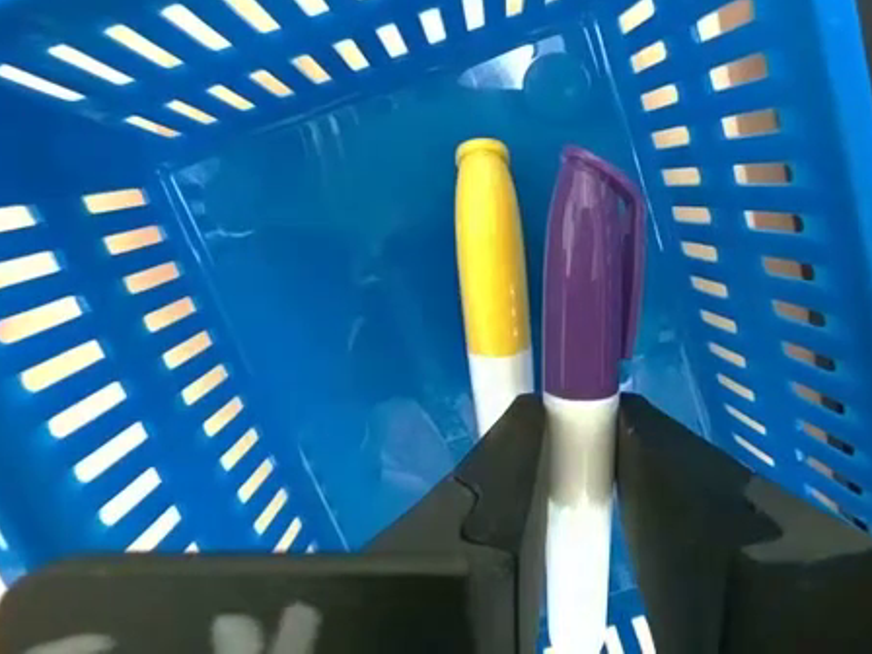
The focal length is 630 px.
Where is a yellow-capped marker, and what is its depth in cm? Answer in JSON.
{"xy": [491, 246], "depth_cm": 11.4}
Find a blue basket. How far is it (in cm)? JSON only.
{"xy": [127, 207], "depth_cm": 11.0}
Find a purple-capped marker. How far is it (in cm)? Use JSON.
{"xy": [584, 285], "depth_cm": 9.8}
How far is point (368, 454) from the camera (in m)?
0.135
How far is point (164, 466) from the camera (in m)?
0.102
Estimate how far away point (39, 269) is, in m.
0.093
